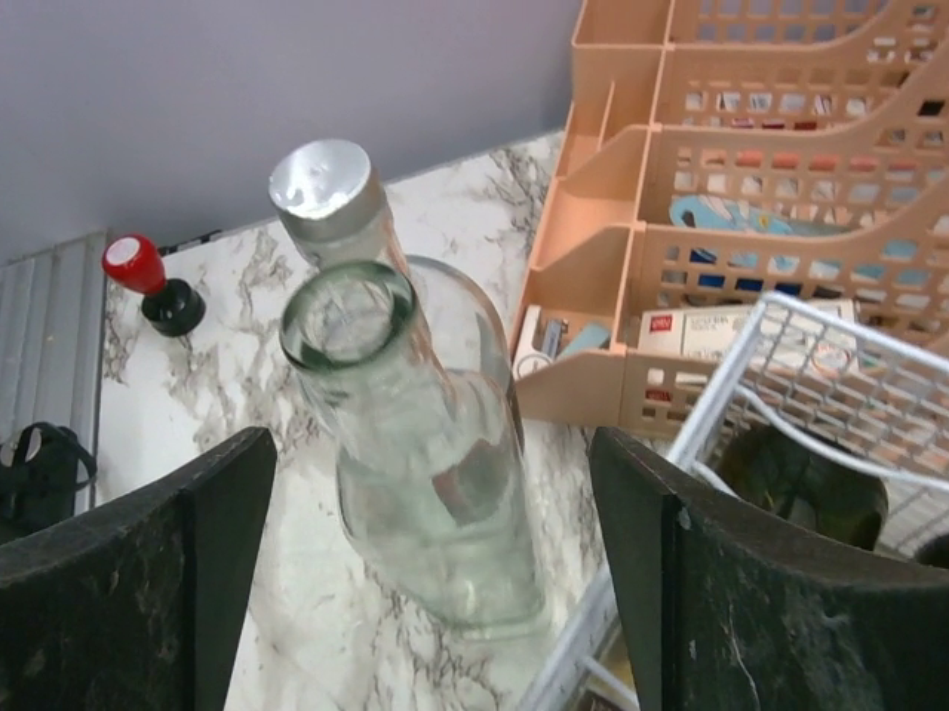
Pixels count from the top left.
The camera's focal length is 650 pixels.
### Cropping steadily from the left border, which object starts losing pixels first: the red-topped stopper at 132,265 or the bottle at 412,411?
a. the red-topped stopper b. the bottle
a.

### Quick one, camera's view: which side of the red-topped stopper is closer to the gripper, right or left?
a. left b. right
b.

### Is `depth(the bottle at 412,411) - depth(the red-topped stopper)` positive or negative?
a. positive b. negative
b.

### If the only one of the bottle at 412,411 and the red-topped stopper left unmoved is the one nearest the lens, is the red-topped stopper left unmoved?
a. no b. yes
a.

